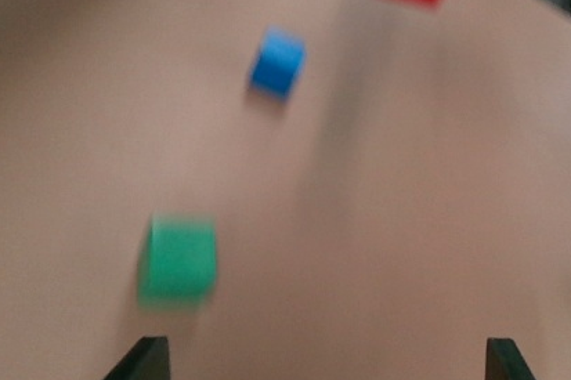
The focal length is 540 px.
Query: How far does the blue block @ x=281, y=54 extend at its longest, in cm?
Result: 6.8 cm
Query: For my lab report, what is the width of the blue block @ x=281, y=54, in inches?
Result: 1.9 in
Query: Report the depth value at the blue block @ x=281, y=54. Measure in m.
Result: 0.587 m
